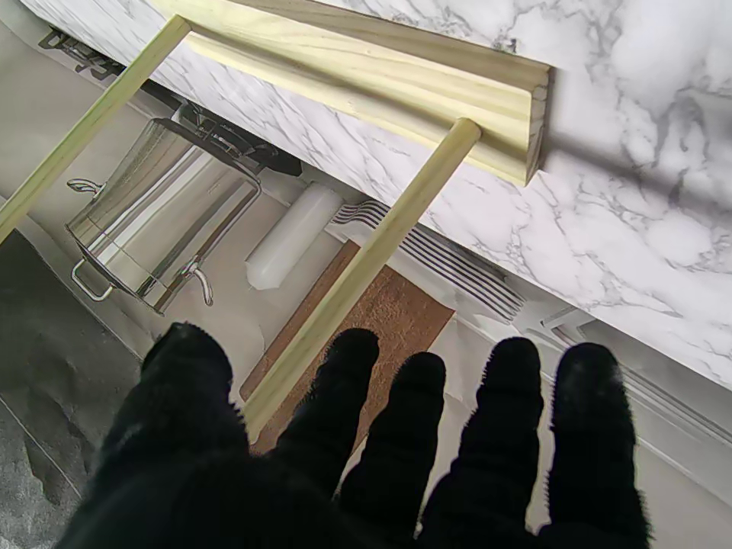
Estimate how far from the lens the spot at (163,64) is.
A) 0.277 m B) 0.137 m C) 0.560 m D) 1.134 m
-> C
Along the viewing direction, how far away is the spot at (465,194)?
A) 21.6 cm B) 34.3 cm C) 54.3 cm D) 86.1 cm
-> B
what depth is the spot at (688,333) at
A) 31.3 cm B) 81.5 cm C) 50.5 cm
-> A
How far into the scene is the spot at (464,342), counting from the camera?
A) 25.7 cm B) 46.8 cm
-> B
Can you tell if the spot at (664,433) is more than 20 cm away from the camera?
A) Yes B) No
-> A
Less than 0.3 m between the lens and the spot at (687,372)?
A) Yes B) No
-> B
